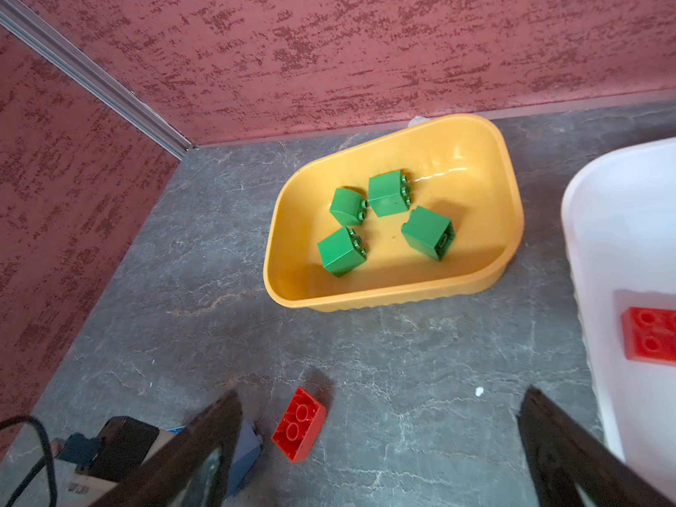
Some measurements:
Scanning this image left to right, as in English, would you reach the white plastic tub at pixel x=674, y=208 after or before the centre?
After
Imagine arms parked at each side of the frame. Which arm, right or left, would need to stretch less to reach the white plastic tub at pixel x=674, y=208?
Right
